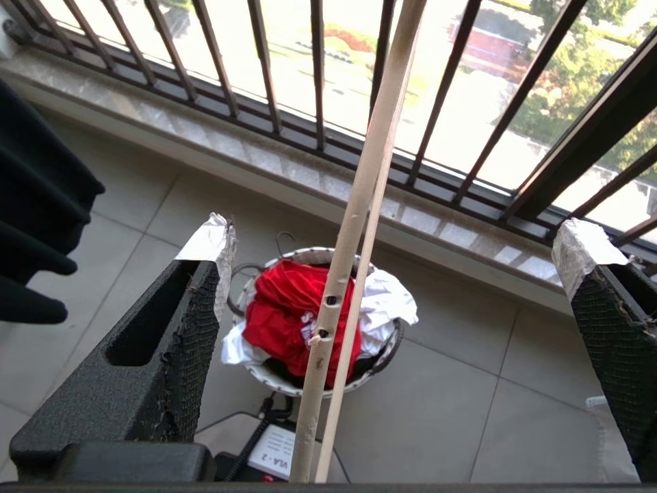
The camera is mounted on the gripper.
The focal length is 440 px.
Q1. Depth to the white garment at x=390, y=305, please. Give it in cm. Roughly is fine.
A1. around 102 centimetres

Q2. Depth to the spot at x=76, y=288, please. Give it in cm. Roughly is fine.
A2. around 145 centimetres

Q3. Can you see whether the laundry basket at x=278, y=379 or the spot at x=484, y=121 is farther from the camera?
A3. the laundry basket at x=278, y=379

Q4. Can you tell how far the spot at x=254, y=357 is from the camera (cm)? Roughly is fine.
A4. around 104 centimetres

